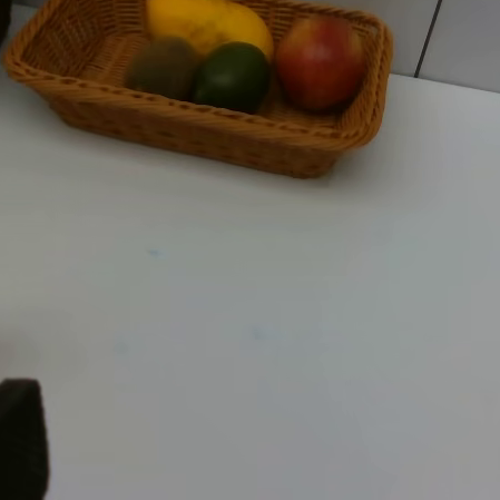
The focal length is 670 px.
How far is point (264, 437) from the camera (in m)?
0.40
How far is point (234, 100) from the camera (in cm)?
54.7
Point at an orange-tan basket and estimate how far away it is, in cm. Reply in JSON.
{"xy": [72, 51], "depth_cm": 60.9}
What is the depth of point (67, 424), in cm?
39.6
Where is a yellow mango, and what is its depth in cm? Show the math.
Pixel: (206, 20)
Edge pixels: (147, 13), (271, 36)
Apparent size = √((271 - 147)² + (36 - 13)²) = 126 px
Actual size ≈ 11.6 cm
Depth = focal length × actual size / apparent size = 670 × 11.6 / 126 = 61.7 cm
